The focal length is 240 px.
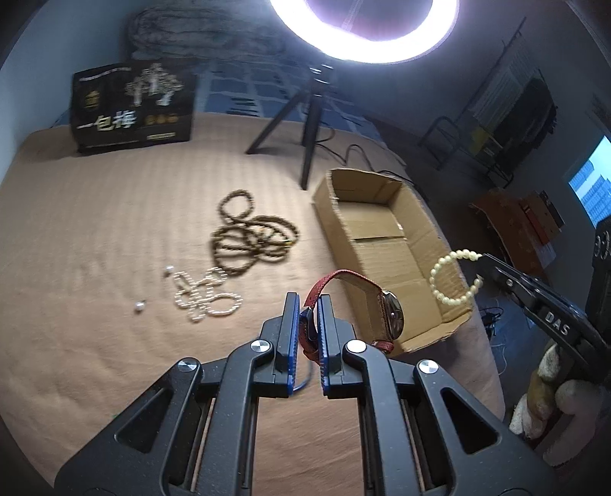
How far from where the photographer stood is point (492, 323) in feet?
2.382

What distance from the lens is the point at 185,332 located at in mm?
198

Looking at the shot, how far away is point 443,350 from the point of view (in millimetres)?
286

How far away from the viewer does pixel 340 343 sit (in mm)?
81

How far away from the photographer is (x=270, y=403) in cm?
18.7

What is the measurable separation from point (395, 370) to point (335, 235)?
0.230 m

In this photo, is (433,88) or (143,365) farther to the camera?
(433,88)

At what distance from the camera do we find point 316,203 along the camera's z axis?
1.131ft

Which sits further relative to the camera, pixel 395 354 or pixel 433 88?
pixel 433 88

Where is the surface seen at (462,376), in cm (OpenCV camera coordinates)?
(25.0, 21.8, 26.8)

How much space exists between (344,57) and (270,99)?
15.53 inches

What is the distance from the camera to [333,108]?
696mm

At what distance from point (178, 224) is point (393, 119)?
2020 millimetres

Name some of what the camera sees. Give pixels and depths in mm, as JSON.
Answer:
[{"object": "cardboard box", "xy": [382, 244], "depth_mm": 355}, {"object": "red-strapped watch", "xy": [382, 305], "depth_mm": 127}]

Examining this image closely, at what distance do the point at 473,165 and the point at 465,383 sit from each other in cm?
280.4

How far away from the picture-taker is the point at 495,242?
4.093 feet

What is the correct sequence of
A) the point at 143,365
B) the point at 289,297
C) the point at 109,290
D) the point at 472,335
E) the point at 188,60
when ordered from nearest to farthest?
the point at 289,297
the point at 143,365
the point at 109,290
the point at 188,60
the point at 472,335

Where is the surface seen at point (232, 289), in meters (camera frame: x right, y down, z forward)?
(-0.080, 0.052, 0.244)
